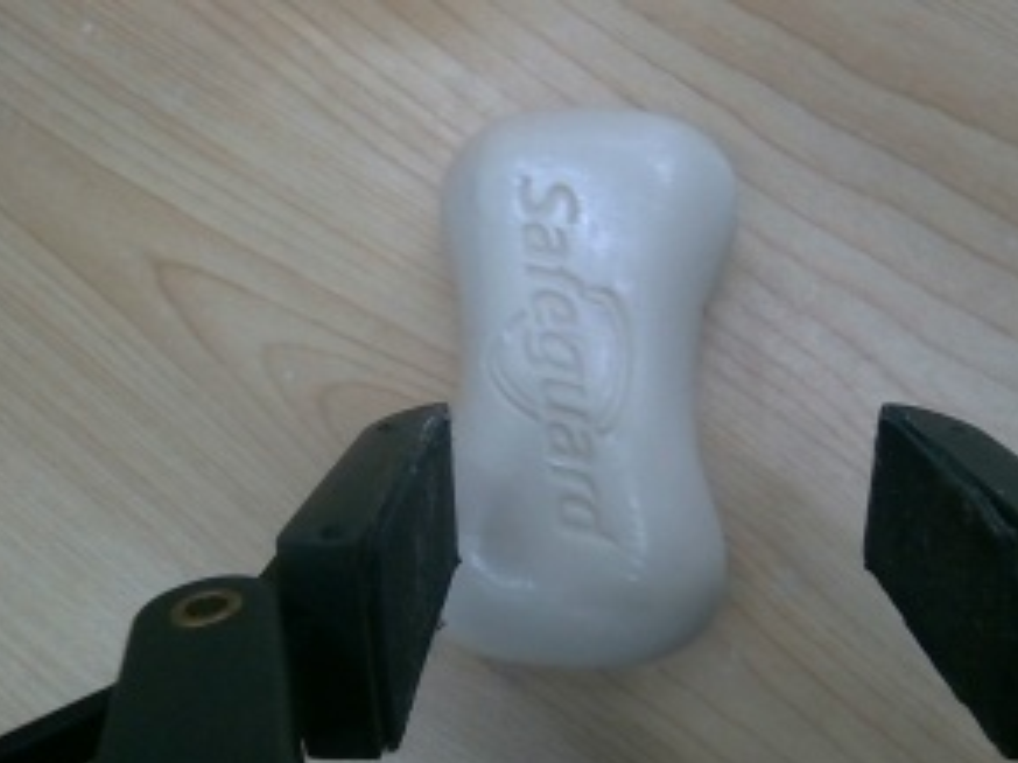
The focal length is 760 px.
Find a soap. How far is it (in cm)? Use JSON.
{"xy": [585, 201], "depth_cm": 11.8}
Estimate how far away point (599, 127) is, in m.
0.12
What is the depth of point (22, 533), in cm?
15.4
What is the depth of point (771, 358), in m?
0.14
